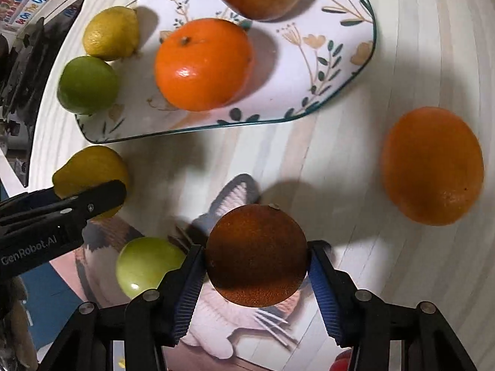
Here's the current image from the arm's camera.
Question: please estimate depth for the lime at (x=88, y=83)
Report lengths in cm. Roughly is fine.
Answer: I'd estimate 14 centimeters.

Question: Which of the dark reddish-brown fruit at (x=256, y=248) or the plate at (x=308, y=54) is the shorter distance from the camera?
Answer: The dark reddish-brown fruit sits closer.

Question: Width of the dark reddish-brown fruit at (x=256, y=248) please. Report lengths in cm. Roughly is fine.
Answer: Best guess: 5 centimeters.

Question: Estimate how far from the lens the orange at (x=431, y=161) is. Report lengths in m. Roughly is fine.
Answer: Roughly 0.08 meters.

